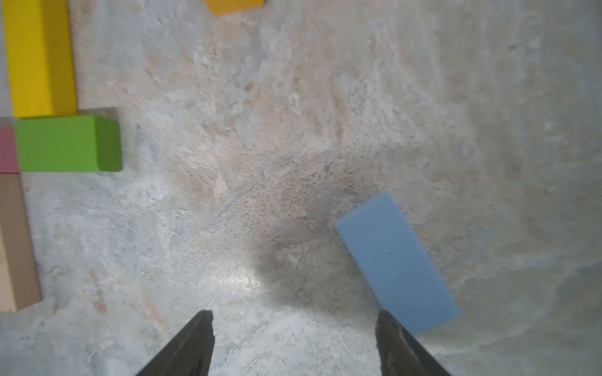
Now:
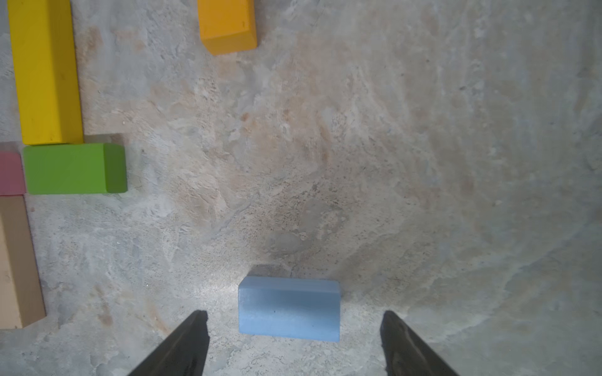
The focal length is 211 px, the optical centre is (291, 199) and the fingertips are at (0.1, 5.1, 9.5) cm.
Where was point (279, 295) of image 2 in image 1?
[283, 291]
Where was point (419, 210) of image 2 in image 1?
[451, 196]
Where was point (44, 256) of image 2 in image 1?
[39, 238]
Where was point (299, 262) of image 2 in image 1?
[306, 253]
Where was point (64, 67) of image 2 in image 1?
[56, 34]
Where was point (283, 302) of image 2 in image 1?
[287, 298]
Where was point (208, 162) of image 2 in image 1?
[207, 138]
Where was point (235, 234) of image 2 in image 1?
[236, 220]
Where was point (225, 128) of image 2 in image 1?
[227, 100]
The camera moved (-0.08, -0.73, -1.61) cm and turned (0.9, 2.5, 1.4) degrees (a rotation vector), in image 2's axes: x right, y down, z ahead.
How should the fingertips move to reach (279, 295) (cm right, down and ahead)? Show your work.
Match in image 1: (283, 291)
Lens distortion: small
With the camera's turn undone = (283, 291) rotated by (-0.9, -2.5, -1.4) degrees = (276, 295)
Shift in x = 276 - 279 = -3 px, too small to triangulate
Depth by eye ≈ 12.1 cm
Right of the camera ≈ -0.7 cm
Down from the camera ≈ 5.1 cm
Offset = (right, down, depth) - fingertips = (-0.7, 5.1, 12.1) - (0.1, 5.1, 9.5) = (-0.8, 0.0, 2.6) cm
Would closing now pinch that exact spot? no
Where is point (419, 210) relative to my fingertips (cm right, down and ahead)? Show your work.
Match in image 1: (451, 196)
Lens distortion: small
With the camera's turn undone = (451, 196) rotated by (-0.9, -2.5, -1.4) degrees = (437, 196)
Shift in x = 437 - 419 = 18 px
Pixels from centre = 437 - 291 = 146 px
Depth = (focal length * move right - pixels from centre * move ahead) / shift = (211 * (-0.08) - 146 * (-1.61)) / 18 = (-16.88 - (-235.06)) / 18 = 218.18 / 18 = 12.1 cm
Right of the camera = (x - centre x) * depth / focal length = (419 - 291) * 12.1 / 211 = 7.3 cm
Down from the camera = (y - centre y) * depth / focal length = (210 - 199) * 12.1 / 211 = 0.6 cm
Offset = (right, down, depth) - fingertips = (7.3, 0.6, 12.1) - (0.1, 5.1, 9.5) = (7.2, -4.5, 2.6) cm
Would closing now pinch that exact spot? no
